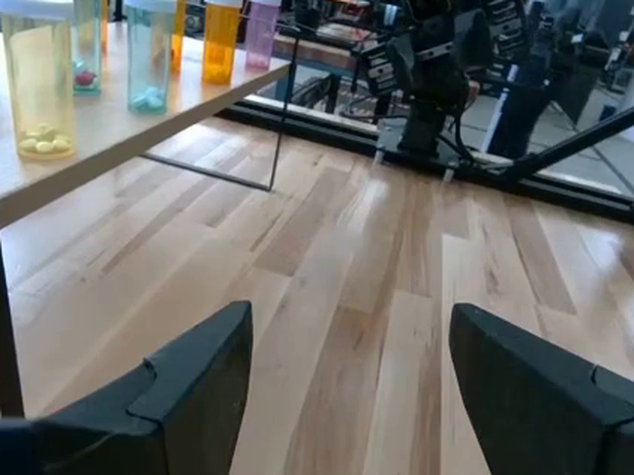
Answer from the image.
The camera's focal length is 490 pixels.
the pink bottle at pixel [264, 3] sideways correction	Left: 5.9 cm.
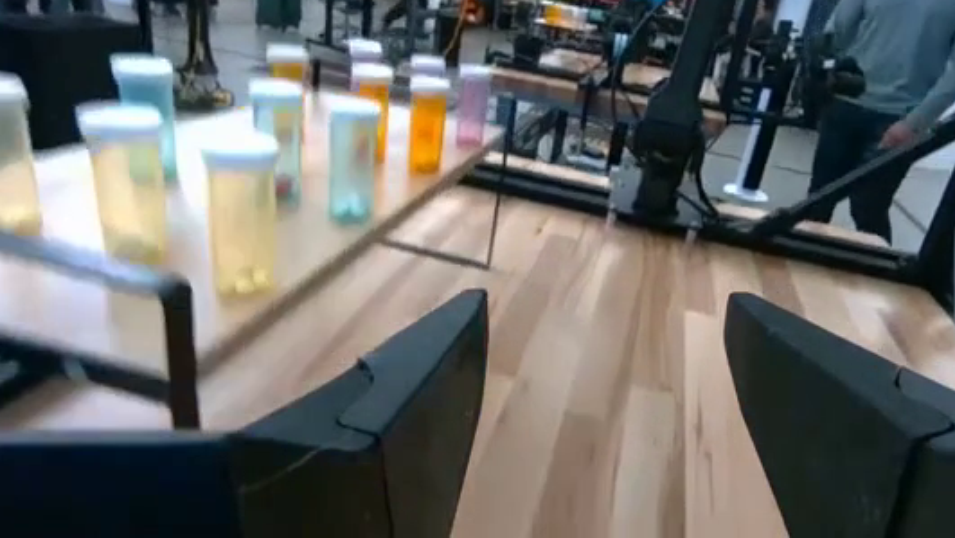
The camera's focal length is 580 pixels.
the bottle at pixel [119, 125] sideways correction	Left: 17.8 cm.
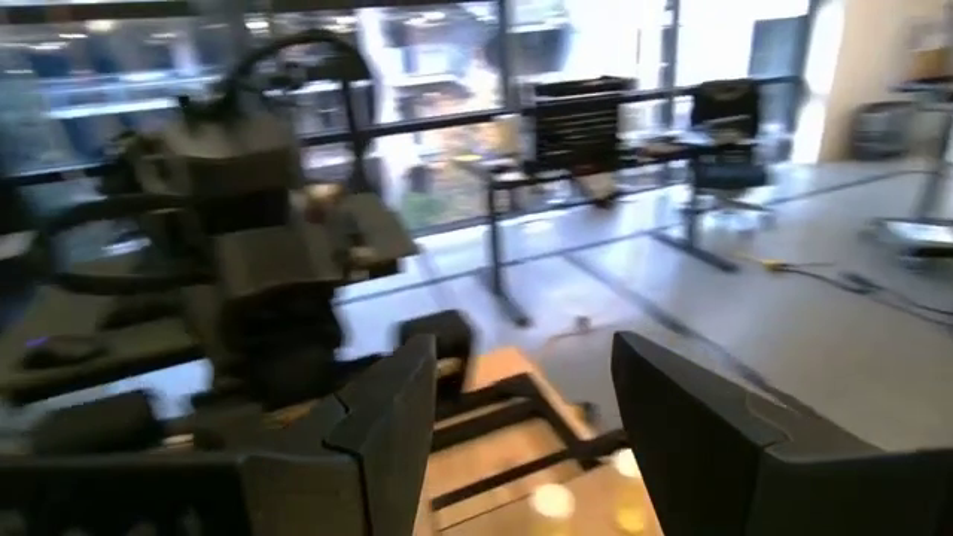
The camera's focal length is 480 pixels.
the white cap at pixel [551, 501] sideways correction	Right: 3.2 cm.
